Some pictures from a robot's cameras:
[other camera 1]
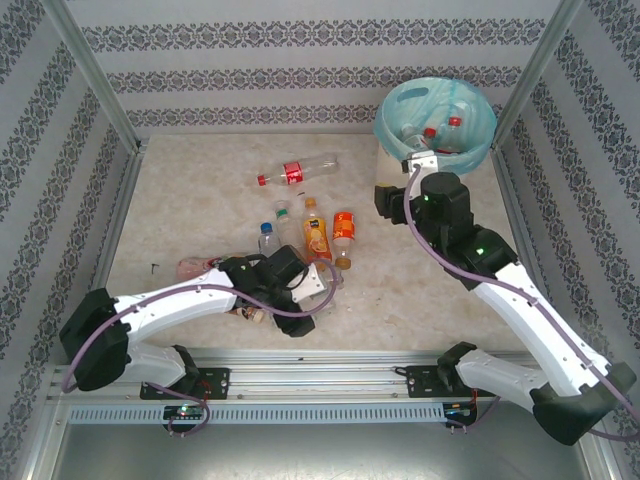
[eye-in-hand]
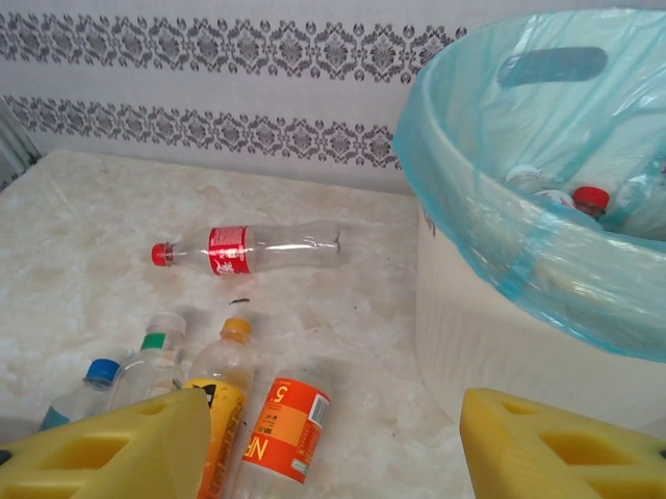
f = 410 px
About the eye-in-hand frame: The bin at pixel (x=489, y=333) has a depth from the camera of 10 inches.
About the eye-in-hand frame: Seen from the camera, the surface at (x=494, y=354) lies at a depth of 10 inches.
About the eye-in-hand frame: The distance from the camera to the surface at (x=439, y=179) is 8 inches.
